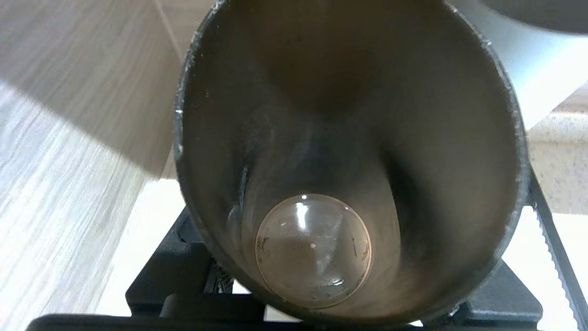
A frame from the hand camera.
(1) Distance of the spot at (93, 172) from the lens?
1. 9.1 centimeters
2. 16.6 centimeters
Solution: 2
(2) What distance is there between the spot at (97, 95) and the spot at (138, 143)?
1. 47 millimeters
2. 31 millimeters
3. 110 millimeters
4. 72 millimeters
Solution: 1
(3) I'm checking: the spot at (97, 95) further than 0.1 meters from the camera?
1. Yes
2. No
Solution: 1
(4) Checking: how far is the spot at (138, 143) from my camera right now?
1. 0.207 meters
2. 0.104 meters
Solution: 1
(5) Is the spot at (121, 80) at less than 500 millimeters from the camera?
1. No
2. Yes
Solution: 2
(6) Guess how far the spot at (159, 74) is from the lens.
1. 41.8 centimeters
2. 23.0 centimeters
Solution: 2
